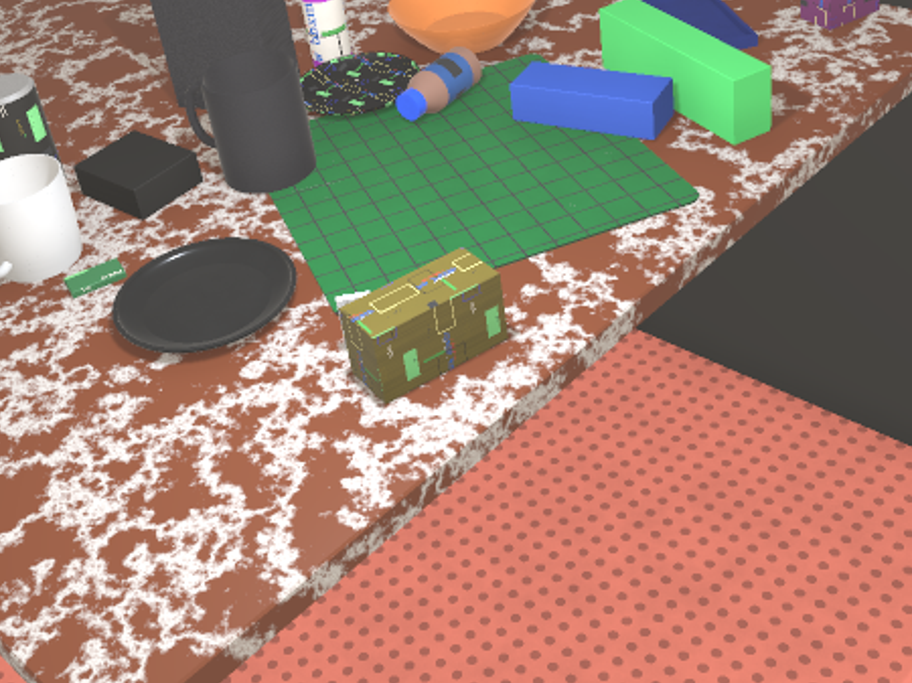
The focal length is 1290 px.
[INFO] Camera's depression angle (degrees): 38°
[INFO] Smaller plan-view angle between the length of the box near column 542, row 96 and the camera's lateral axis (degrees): 28°
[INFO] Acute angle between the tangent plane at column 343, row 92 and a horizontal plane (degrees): 0°
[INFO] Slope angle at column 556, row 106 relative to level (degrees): 90°
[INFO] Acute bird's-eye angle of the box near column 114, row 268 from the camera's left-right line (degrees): 30°
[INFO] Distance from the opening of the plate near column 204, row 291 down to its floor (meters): 0.01 meters
